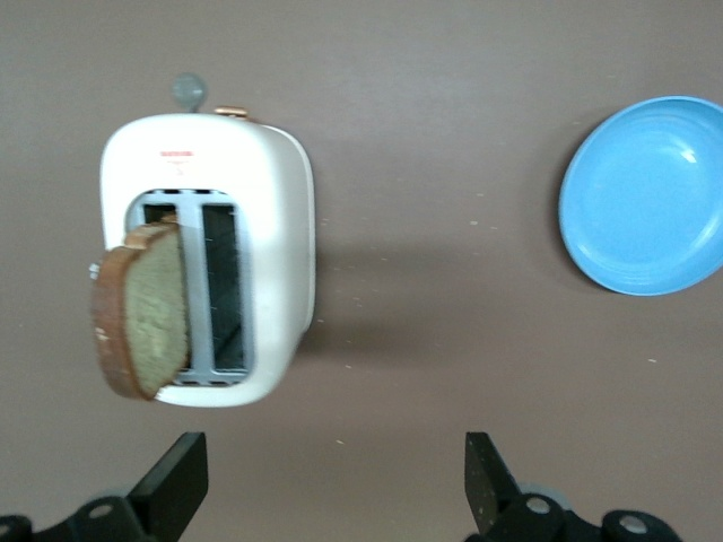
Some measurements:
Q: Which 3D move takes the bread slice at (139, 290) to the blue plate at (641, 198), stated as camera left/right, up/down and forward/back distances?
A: 42.5 centimetres right; 9.0 centimetres up; 18.8 centimetres forward
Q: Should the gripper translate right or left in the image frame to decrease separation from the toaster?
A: left
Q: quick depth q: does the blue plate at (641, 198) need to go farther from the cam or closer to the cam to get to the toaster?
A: closer
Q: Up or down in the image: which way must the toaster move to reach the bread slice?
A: down
